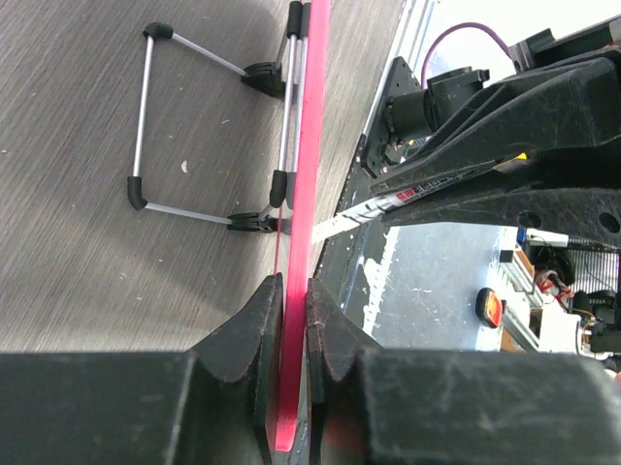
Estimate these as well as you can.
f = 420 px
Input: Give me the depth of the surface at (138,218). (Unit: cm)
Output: 32.6 cm.
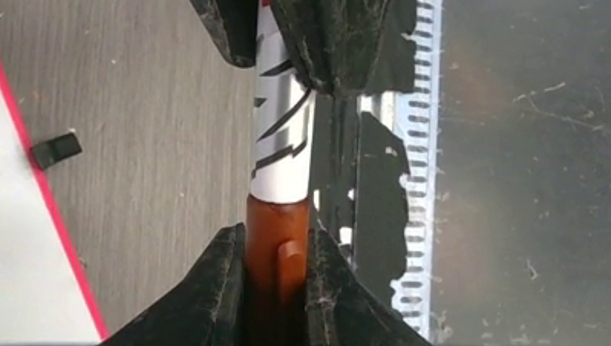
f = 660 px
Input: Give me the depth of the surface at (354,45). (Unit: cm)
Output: 10.0 cm.
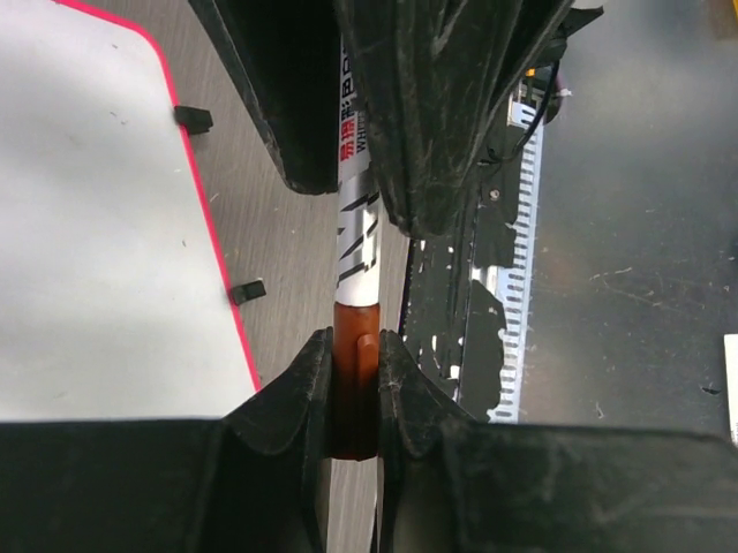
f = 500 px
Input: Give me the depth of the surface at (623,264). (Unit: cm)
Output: 53.8 cm.
